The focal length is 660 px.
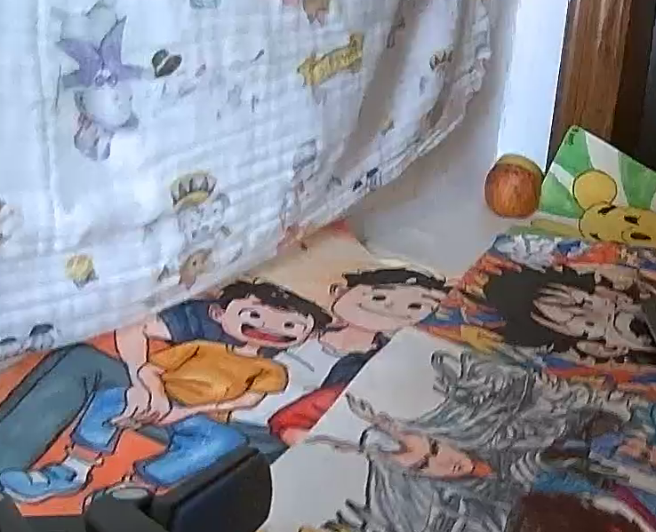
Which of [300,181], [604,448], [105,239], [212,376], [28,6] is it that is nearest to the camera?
[28,6]

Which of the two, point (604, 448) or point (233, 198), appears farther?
point (233, 198)

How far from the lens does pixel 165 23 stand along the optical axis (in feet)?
1.041

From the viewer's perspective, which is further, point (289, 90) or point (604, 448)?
point (289, 90)

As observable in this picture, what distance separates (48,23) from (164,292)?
16.5 centimetres

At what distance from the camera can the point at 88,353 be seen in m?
0.353

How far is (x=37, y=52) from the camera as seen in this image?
0.883 ft

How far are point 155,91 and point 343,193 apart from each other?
0.218 metres

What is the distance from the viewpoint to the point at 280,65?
394mm

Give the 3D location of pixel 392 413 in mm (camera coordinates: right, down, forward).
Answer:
(32, 75, 330)

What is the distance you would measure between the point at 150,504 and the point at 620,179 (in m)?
0.761

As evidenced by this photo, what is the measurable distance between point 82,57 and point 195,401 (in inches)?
7.03

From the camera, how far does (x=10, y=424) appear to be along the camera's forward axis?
0.287m

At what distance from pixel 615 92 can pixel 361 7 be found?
0.437 meters

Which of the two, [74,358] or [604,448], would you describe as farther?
[74,358]

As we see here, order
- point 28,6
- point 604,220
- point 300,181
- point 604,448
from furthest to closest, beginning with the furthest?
1. point 604,220
2. point 300,181
3. point 604,448
4. point 28,6

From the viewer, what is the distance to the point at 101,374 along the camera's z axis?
0.341 meters

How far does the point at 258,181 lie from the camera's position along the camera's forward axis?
0.410 m

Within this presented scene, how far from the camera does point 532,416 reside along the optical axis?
332 millimetres

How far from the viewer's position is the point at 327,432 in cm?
31.3

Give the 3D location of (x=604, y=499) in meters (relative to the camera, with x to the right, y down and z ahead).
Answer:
(0.114, 0.100, 0.250)

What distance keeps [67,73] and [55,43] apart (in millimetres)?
16

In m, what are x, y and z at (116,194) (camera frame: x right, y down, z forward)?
(-0.108, -0.036, 0.322)
